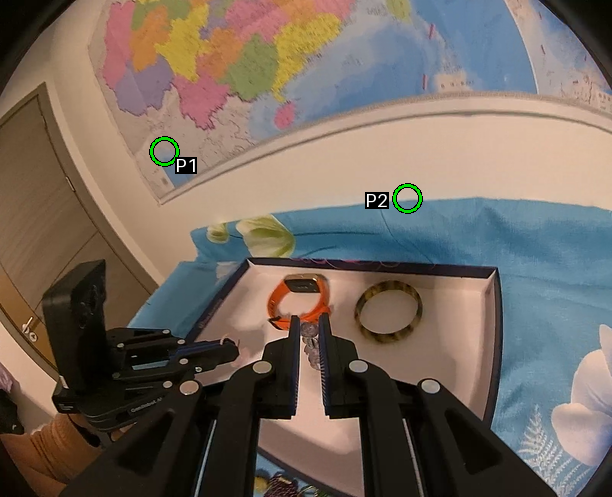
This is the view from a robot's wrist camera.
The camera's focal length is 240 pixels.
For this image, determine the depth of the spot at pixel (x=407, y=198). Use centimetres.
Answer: Roughly 24.1 cm.
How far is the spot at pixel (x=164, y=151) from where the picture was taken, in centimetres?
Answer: Approximately 38.3 cm.
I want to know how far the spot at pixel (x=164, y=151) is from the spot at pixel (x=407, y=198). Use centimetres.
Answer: I'd say 46.3 cm.
